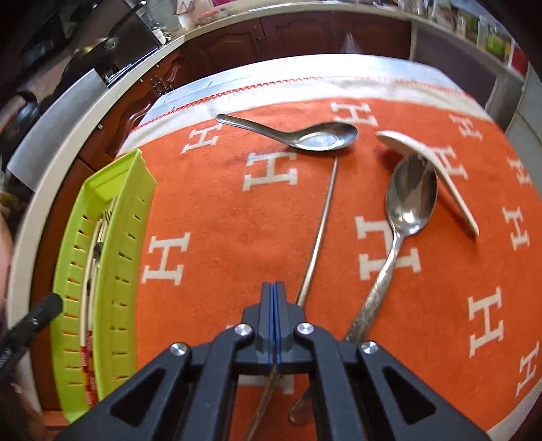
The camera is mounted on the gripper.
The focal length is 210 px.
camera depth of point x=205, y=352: 0.070 m
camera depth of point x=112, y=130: 0.336 m
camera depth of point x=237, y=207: 0.163 m
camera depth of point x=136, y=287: 0.151 m
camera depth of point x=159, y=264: 0.157 m
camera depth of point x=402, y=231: 0.120 m
